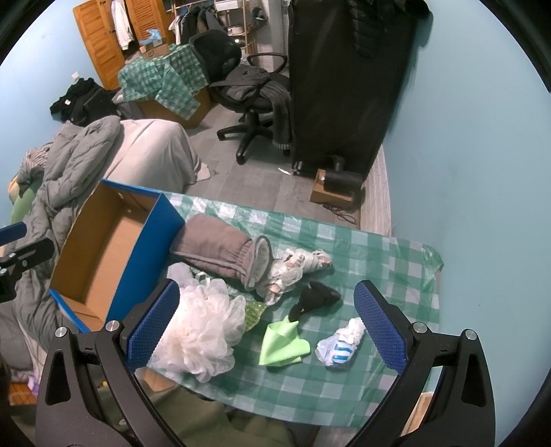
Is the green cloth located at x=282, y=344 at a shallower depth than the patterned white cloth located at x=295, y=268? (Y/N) Y.
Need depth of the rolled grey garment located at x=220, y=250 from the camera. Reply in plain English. From the lens, the rolled grey garment located at x=220, y=250 is about 14.0 inches away.
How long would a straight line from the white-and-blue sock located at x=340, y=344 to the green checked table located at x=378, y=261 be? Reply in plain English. As the crow flies, the white-and-blue sock located at x=340, y=344 to the green checked table located at x=378, y=261 is 7.5 inches.
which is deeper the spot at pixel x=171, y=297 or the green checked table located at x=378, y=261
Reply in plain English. Of the spot at pixel x=171, y=297 and the green checked table located at x=378, y=261, the one farther from the camera is the green checked table located at x=378, y=261.
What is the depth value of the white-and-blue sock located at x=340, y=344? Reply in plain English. From the lens, the white-and-blue sock located at x=340, y=344 is about 10.6 inches away.
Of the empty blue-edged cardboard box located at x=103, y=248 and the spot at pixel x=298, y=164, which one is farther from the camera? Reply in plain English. Of the spot at pixel x=298, y=164 and the empty blue-edged cardboard box located at x=103, y=248, the one farther from the camera is the spot at pixel x=298, y=164.
